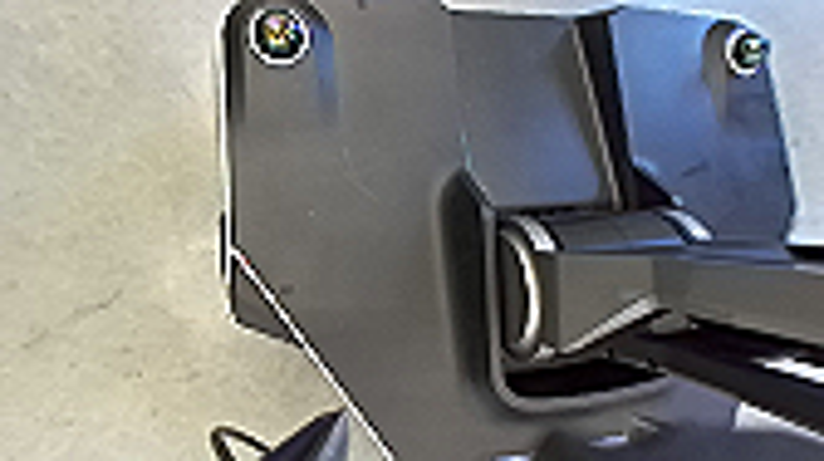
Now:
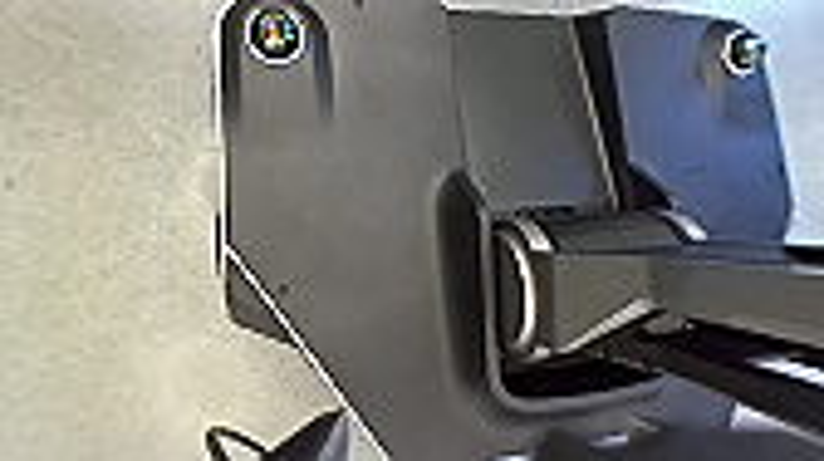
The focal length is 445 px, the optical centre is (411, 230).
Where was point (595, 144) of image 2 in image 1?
[599, 144]
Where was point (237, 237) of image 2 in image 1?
[242, 237]
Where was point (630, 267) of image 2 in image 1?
[634, 266]
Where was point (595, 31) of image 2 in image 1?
[599, 31]
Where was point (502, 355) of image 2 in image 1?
[507, 355]
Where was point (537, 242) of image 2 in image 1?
[541, 242]
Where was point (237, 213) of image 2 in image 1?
[242, 213]
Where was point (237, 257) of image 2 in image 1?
[242, 257]
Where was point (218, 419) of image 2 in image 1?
[222, 419]
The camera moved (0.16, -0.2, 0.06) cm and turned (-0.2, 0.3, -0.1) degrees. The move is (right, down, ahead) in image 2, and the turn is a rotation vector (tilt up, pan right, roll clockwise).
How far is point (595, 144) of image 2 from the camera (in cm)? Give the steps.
Same point in image 1: (599, 144)
Lens distortion: small
With the camera's turn undone = (599, 144) rotated by (0.2, -0.3, 0.1) degrees = (597, 143)
Disparity in x = 597 - 595 = 2 px, too small to triangulate
Estimated depth ≈ 51.7 cm
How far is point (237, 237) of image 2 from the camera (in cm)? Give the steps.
Same point in image 1: (242, 237)
Lens distortion: small
With the camera's turn undone = (242, 237) rotated by (0.2, -0.3, 0.1) degrees = (239, 235)
Disparity in x = 239 - 237 = 2 px, too small to triangulate
Estimated depth ≈ 38.8 cm
